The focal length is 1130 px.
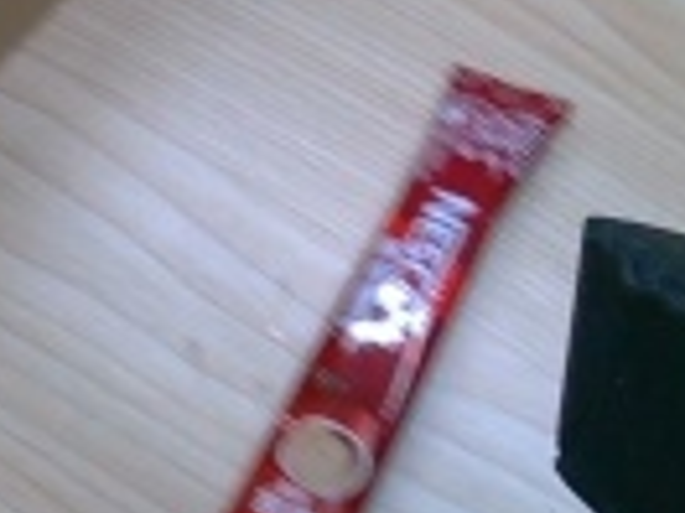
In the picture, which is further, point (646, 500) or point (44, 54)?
point (44, 54)

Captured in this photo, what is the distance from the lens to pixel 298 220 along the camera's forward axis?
0.248 m

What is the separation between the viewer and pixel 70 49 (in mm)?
257

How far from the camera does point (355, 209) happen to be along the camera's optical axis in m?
0.252

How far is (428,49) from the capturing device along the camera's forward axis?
27.5 cm

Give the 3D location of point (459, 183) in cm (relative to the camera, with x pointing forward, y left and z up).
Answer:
(24.7, -2.3, 1.6)

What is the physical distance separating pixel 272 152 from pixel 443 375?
0.061 metres

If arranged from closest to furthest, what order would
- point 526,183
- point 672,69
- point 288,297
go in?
point 288,297
point 526,183
point 672,69

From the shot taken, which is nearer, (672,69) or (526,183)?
(526,183)

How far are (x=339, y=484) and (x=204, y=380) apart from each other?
3.5 centimetres

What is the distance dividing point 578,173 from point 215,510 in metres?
0.112

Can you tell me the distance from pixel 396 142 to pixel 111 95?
6.5cm

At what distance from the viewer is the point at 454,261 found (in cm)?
23.8

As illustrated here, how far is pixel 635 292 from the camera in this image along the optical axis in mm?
92

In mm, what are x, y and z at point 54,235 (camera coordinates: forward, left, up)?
(235, 61, 4)

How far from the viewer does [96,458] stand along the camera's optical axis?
0.710ft

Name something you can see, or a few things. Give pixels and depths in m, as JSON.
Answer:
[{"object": "sachet", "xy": [350, 396], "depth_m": 0.221}]

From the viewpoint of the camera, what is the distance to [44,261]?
0.232 m
